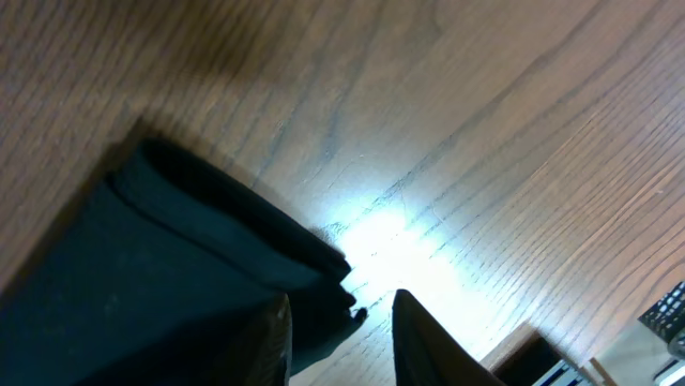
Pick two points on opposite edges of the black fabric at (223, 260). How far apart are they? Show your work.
True span ≈ 14.4 cm
Opposite edges: (42, 263), (342, 259)
Span in the image = √((342 − 42)² + (263 − 259)²) = 300 px
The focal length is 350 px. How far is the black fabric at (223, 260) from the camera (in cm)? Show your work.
Depth = focal length × true span ÷ span in the image = 350 × 14.4 ÷ 300 = 16.8 cm
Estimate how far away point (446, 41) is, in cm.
16.3
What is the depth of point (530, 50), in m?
0.17
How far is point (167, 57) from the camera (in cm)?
14.4
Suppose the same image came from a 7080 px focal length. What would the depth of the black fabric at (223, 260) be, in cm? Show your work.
Depth = focal length × true span ÷ span in the image = 7080 × 14.4 ÷ 300 = 339.8 cm
